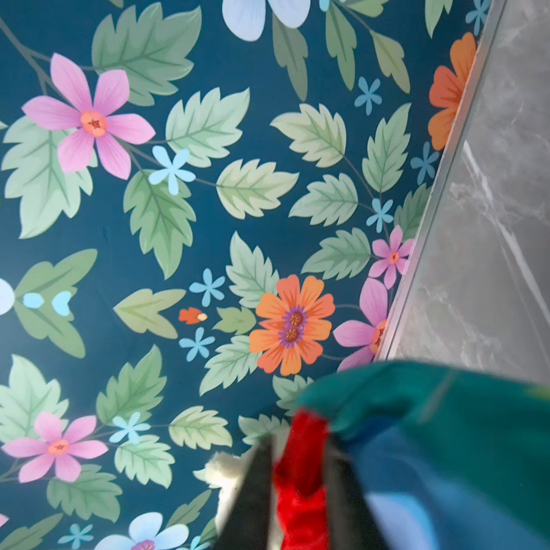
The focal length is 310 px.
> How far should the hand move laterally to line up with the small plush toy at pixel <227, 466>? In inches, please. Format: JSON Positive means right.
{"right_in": -3.0}
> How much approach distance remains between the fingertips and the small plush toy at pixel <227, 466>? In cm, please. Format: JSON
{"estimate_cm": 12.9}
